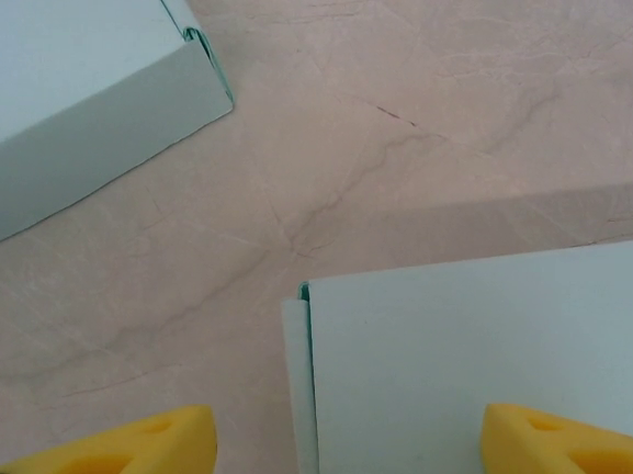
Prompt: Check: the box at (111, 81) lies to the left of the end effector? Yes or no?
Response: yes

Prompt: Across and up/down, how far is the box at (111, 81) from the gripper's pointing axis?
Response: 7.6 cm left; 6.5 cm up

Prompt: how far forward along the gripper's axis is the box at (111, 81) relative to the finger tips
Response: around 8.2 cm

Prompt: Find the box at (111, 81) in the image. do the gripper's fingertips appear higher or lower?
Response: lower

